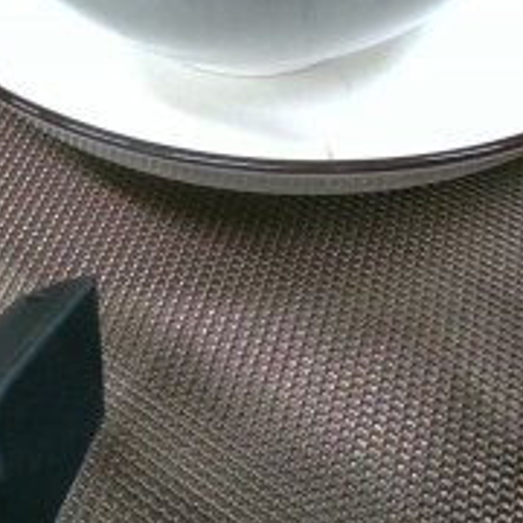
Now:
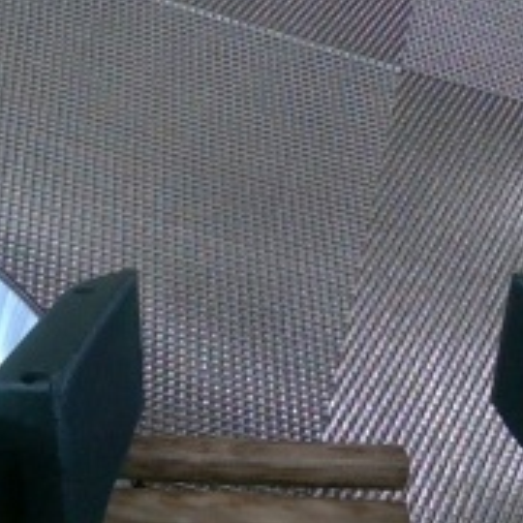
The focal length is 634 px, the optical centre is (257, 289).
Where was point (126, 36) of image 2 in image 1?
out of view
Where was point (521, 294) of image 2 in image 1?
on the gripper
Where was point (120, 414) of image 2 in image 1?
on the gripper
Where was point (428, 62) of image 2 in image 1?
out of view
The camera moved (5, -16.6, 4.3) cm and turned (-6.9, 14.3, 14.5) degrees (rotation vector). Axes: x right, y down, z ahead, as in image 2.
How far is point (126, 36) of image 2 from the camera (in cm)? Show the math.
Same point in image 1: out of view, so can't triangulate
Depth by eye ~ 17.8 cm
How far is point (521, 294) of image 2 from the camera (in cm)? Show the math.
Same point in image 1: it moves with the camera, so can't triangulate
Depth by eye ~ 9.5 cm
